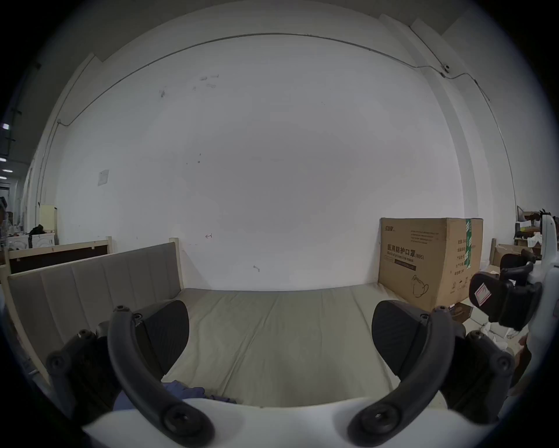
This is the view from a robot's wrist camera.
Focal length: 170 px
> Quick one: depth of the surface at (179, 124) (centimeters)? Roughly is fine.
Roughly 106 centimeters.
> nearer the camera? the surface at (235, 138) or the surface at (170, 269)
Pretty sure it's the surface at (170, 269).
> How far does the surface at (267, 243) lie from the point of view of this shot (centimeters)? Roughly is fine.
Around 109 centimeters.
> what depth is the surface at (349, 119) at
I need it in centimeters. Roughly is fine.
The depth is 107 centimeters.
